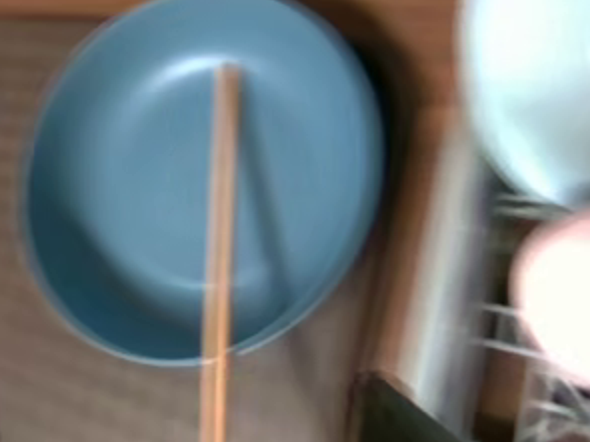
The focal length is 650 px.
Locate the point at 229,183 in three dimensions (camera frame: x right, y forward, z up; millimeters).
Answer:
(-38, 373, 22)

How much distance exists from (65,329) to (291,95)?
0.197 m

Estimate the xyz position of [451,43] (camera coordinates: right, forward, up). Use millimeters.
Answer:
(79, 358, 93)

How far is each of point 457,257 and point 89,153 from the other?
23.8cm

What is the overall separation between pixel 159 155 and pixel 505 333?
0.210 metres

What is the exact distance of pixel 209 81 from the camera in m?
0.390

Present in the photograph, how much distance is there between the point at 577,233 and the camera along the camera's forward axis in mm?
227

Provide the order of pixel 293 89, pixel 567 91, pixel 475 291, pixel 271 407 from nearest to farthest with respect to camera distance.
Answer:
1. pixel 567 91
2. pixel 475 291
3. pixel 271 407
4. pixel 293 89

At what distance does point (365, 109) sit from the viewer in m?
0.319

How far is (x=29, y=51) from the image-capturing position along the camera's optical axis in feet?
1.436

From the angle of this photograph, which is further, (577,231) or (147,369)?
(147,369)

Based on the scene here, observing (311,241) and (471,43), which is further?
(311,241)

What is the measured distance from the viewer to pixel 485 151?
252 millimetres

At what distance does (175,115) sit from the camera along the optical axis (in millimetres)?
392

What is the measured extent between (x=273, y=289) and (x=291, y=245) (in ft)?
0.084

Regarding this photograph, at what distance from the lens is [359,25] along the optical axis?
0.374 meters

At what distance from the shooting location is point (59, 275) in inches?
13.81

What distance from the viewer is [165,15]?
36.3 cm

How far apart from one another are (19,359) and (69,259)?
0.279 ft

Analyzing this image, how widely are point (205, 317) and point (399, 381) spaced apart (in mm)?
104

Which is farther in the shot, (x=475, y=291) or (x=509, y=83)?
(x=475, y=291)

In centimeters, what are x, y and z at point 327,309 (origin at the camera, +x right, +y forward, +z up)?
(1.5, 34.8, -4.5)

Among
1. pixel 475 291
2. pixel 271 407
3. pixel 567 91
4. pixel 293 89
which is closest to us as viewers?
pixel 567 91
